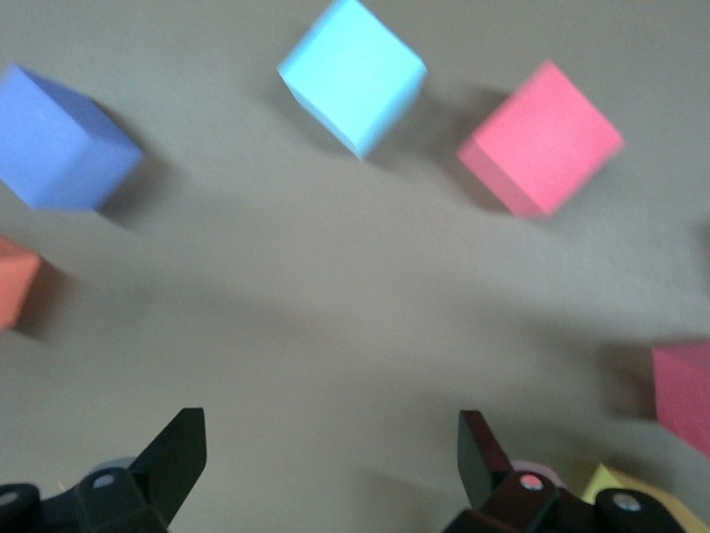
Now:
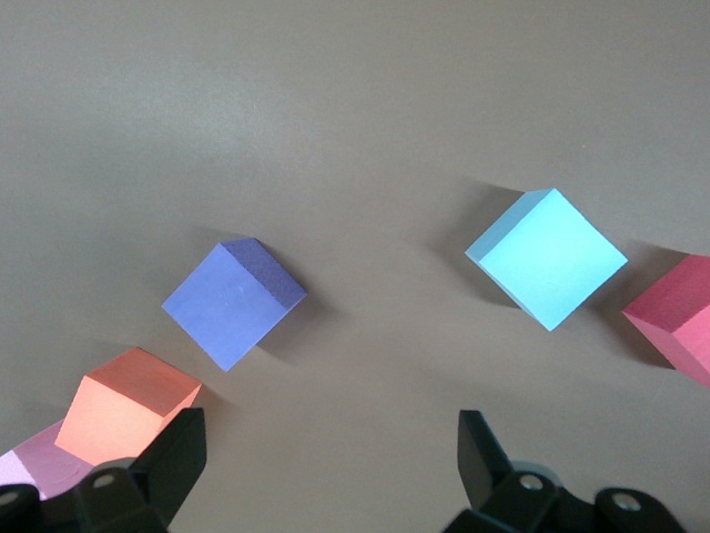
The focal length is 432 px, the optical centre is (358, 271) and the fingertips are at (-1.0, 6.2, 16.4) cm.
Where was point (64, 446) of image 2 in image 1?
out of view
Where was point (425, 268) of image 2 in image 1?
[257, 117]
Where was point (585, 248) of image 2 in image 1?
[382, 56]
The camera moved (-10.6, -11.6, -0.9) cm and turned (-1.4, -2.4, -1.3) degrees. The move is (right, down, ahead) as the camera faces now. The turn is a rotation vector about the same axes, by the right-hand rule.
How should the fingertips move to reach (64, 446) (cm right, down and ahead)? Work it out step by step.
In image 1: out of view, so can't triangulate
Depth by eye ≈ 29.6 cm
Right of the camera ≈ -20.4 cm
Down from the camera ≈ 12.2 cm
From the fingertips = (right, down, depth) − fingertips = (-20.4, 12.2, 29.6) − (-1.0, 6.2, 16.4) = (-19.4, 6.0, 13.2) cm
If I closed now, would that point be between the fingertips? no
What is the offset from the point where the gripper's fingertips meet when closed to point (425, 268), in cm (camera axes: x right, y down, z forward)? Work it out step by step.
In image 1: (257, 117)
Lens distortion: small
Corrected for the turn = (257, 117) rotated by (1.4, 2.4, 1.3) degrees = (279, 104)
Disparity in y = 104 − 268 = -164 px
Pixels from centre = 104 − 271 = -167 px
Depth = (focal length × move down − pixels from centre × move ahead) / disparity = (432 × (-11.6) − (-167) × (-0.9)) / (-164) = (-5011.2 − 150.3) / (-164) = -5161.5 / (-164) = 31.5 cm
Right of the camera = (x − centre x) × depth / focal length = (425 − 358) × 31.5 / 432 = 4.9 cm
Down from the camera = (y − centre y) × depth / focal length = (268 − 271) × 31.5 / 432 = -0.2 cm
From the fingertips = (right, down, depth) − fingertips = (4.9, -0.2, 31.5) − (-1.0, 6.2, 16.4) = (5.9, -6.4, 15.1) cm
If I closed now, would that point be between the fingertips? no
